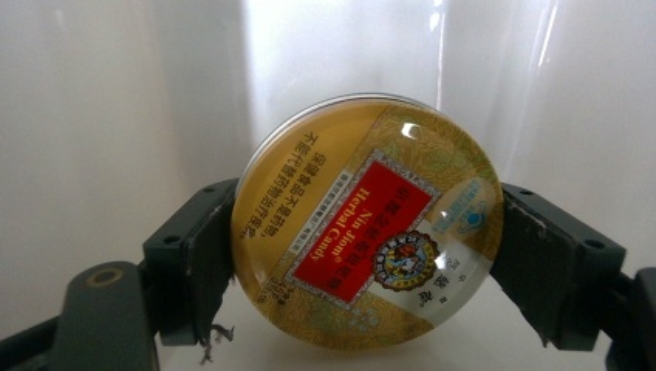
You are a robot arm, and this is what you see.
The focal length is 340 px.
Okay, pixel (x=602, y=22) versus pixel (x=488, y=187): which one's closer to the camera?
pixel (x=488, y=187)

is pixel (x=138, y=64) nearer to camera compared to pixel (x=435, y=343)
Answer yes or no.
yes

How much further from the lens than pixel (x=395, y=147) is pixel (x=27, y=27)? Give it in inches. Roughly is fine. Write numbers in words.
two inches

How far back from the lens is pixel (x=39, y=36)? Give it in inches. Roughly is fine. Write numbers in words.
five inches

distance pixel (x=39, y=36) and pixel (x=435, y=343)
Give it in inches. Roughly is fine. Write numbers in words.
ten inches

